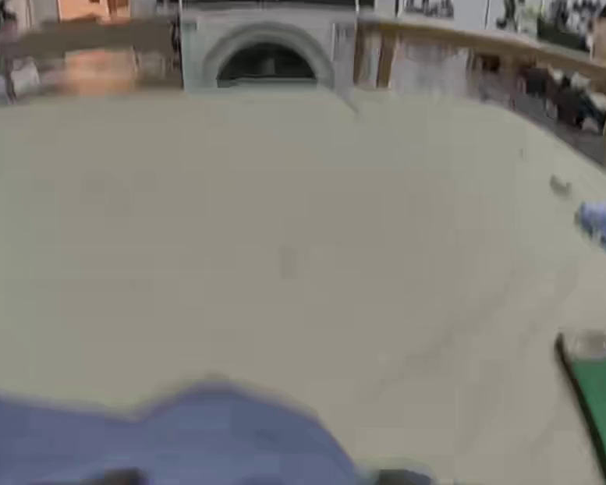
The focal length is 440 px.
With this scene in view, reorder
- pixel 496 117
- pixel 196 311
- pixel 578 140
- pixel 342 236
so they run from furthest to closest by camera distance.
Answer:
pixel 578 140 → pixel 496 117 → pixel 342 236 → pixel 196 311

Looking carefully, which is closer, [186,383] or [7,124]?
[186,383]

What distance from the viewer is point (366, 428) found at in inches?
10.05

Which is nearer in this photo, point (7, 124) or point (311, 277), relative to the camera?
point (311, 277)

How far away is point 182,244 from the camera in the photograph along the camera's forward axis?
1.344ft

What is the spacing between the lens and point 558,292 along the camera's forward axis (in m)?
0.396

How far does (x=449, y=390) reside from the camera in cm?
28.6

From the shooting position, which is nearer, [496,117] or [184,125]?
[184,125]

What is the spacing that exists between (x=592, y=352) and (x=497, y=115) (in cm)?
83.2

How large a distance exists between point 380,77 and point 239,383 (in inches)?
57.41

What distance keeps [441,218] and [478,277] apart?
0.112 meters

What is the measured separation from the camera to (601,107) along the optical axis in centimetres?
339.3

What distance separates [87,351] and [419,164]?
52.2 centimetres

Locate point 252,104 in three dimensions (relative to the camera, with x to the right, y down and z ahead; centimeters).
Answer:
(-9.9, -28.4, 87.9)

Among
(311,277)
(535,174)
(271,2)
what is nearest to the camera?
(311,277)

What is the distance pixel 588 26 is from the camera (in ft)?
10.843

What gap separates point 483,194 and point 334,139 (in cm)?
25.3

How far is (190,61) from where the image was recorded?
55.61 inches

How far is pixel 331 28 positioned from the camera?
1382 mm

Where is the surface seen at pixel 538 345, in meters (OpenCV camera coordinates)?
(0.197, 0.081, 0.330)

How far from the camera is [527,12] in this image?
547.0 cm

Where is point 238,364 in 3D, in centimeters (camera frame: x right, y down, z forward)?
(-4.3, 8.3, 29.1)

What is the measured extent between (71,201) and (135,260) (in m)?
0.167
